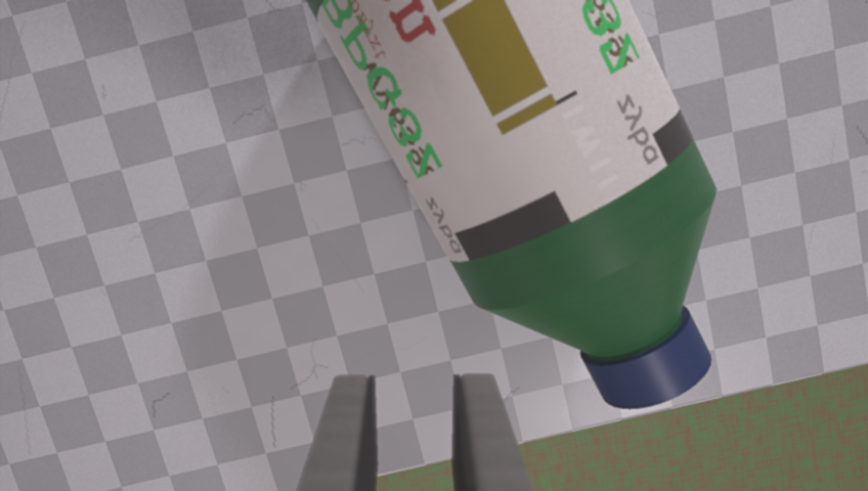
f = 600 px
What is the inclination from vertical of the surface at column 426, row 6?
69°
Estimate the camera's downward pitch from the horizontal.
81°
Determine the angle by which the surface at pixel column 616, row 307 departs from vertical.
52°
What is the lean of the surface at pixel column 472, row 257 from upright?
35°
